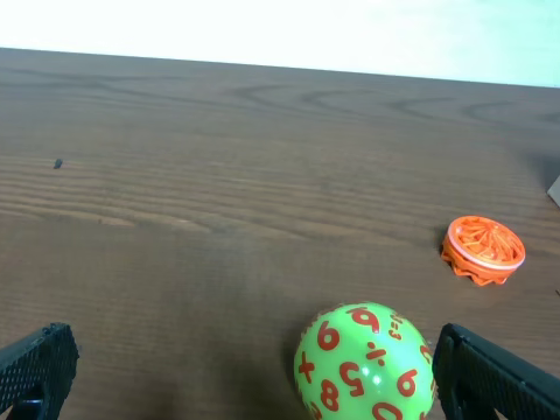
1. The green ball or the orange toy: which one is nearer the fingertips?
The green ball
